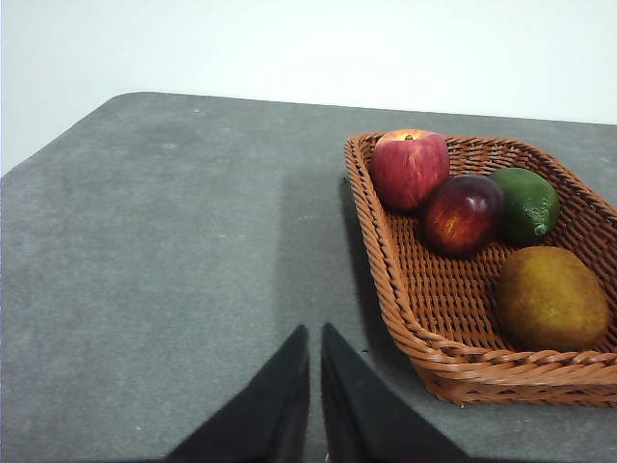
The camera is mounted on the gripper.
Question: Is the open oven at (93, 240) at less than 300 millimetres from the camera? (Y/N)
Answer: I can't spot any open oven.

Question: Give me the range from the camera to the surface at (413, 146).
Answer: 367 millimetres, roughly.

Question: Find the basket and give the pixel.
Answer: (386, 271)

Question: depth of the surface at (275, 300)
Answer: Maybe 306 millimetres.

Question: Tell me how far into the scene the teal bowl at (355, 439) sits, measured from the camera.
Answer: There isn't a teal bowl in this view.

